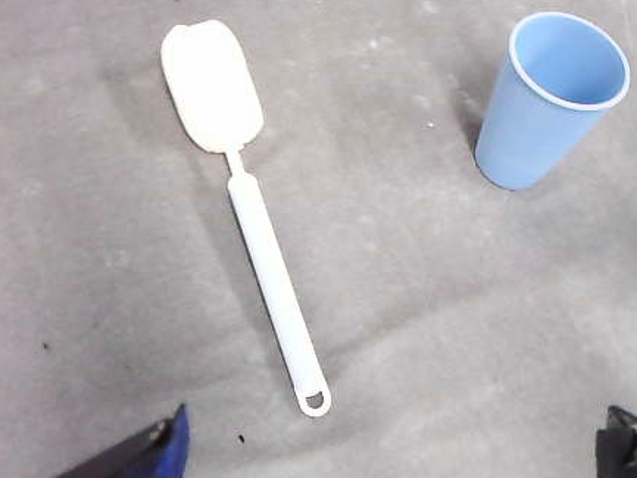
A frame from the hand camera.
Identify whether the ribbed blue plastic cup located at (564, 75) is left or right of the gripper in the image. Right
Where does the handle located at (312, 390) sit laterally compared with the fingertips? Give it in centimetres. 5.1 cm left
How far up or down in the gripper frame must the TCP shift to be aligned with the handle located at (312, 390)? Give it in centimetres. 12.1 cm down
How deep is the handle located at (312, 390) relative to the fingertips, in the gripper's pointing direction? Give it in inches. 9.5 in
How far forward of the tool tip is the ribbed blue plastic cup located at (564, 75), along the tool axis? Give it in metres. 0.359 m
